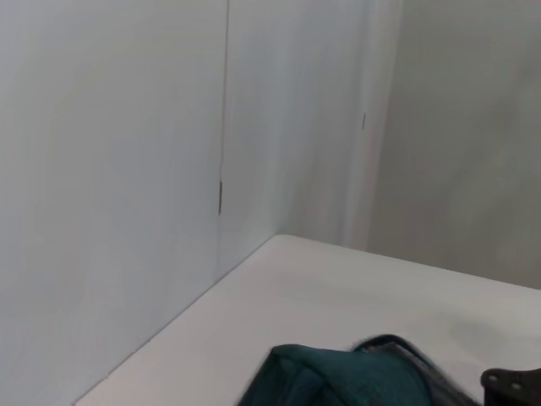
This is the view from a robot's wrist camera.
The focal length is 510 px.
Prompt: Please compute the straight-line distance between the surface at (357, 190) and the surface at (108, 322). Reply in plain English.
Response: Measured point to point, the surface at (357, 190) and the surface at (108, 322) are 101.9 centimetres apart.

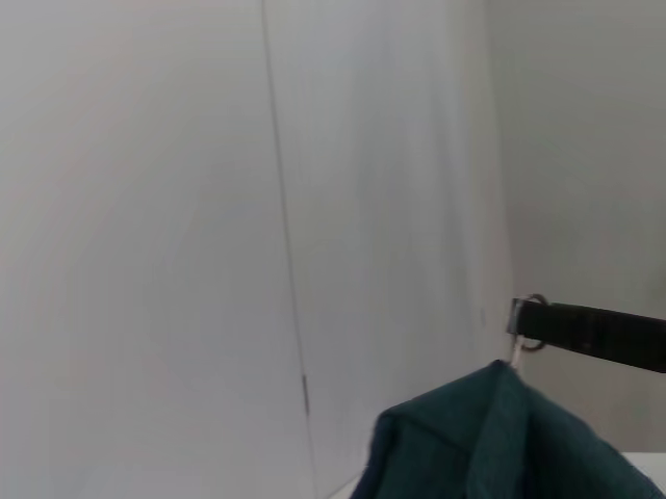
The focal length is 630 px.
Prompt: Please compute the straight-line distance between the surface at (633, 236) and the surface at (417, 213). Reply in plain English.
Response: Measured point to point, the surface at (633, 236) and the surface at (417, 213) are 76.9 centimetres apart.

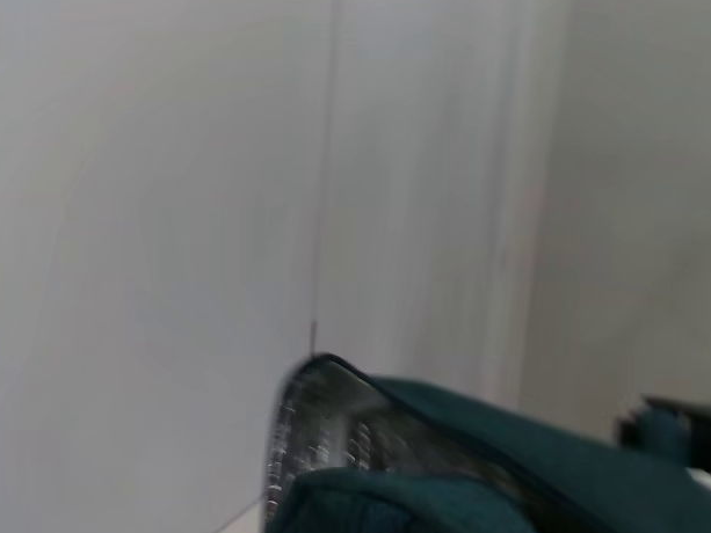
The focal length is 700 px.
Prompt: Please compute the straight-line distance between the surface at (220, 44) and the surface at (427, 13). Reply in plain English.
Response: Measured point to point, the surface at (220, 44) and the surface at (427, 13) are 37.1 centimetres apart.

